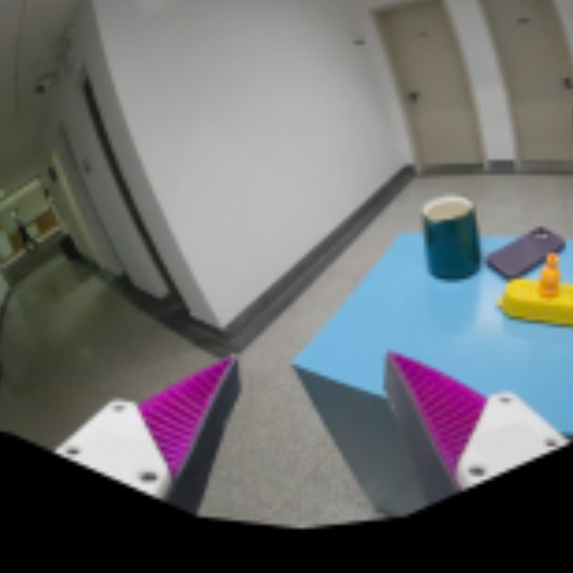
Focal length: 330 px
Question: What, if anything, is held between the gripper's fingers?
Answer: The gripper isn't holding anything; its fingers are open and empty.

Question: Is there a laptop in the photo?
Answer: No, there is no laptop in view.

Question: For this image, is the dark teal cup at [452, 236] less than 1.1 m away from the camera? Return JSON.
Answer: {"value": true}

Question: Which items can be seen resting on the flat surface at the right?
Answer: A teal cup, a dark phone-like object, a yellow object and a small orange object.

